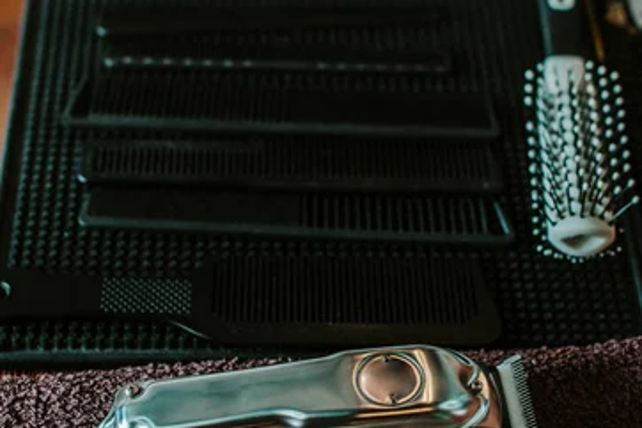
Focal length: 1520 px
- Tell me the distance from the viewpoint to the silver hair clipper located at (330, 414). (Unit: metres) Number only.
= 0.569
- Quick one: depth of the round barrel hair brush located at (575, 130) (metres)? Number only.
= 0.709
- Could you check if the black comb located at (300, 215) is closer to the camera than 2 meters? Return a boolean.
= true
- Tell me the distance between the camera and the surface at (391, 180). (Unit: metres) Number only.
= 0.701
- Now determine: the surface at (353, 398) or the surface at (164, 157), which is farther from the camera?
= surface at (164, 157)
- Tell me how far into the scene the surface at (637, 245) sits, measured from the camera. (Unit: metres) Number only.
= 0.699
